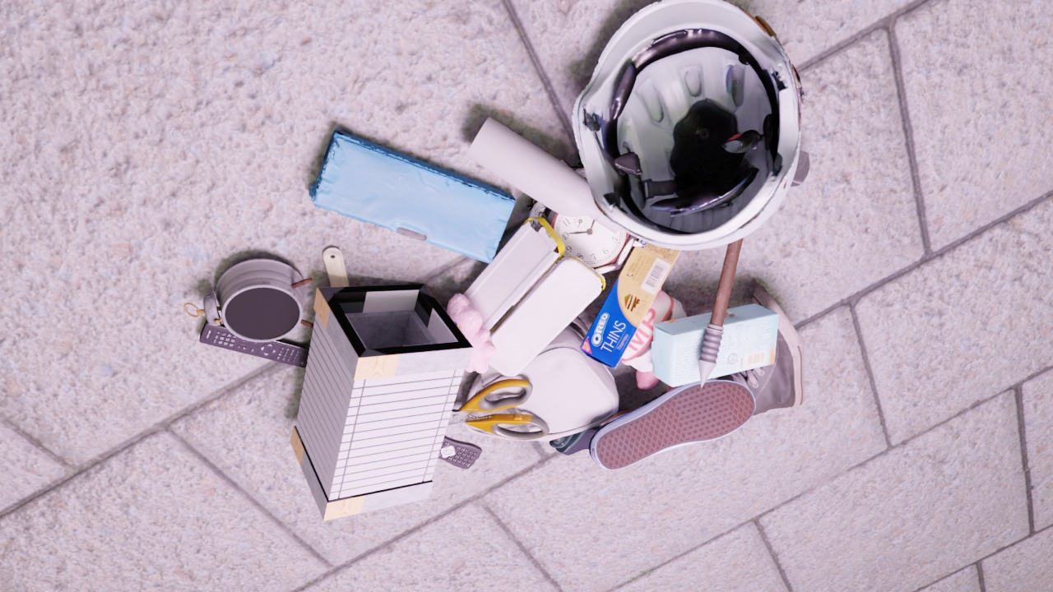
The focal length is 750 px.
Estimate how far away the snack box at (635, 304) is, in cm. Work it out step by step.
Edges: (659, 247), (598, 361)
Real size across the view ≈ 16.7 cm
Apparent size = sqrt((659 - 598)^2 + (361 - 247)^2) = 129 px
Depth = focal length * real size / apparent size = 750 * 16.7 / 129 = 97.1 cm
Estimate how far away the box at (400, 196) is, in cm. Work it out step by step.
Edges: (320, 167), (503, 233)
Real size across the view ≈ 22.8 cm
Apparent size = sqrt((503 - 320)^2 + (233 - 167)^2) = 195 px
Depth = focal length * real size / apparent size = 750 * 22.8 / 195 = 87.7 cm
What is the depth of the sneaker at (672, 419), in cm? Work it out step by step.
Edges: (590, 447), (753, 396)
Real size across the view ≈ 24.4 cm
Apparent size = sqrt((753 - 590)^2 + (447 - 396)^2) = 171 px
Depth = focal length * real size / apparent size = 750 * 24.4 / 171 = 107.0 cm
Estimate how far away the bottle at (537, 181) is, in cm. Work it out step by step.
Edges: (474, 138), (623, 230)
Real size across the view ≈ 20.3 cm
Apparent size = sqrt((623 - 474)^2 + (230 - 138)^2) = 175 px
Depth = focal length * real size / apparent size = 750 * 20.3 / 175 = 87.0 cm
